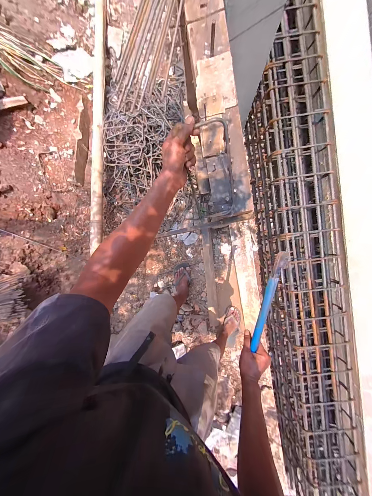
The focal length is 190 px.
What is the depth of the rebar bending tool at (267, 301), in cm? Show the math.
Edges: (284, 252), (252, 352)
Physical size across the line of sight ≈ 28.7 cm
Size in the image = √((284 - 252)² + (352 - 252)²) = 105 px
Distance from the camera = focal length · physical size / size in the image = 190 · 28.7 / 105 = 51.9 cm
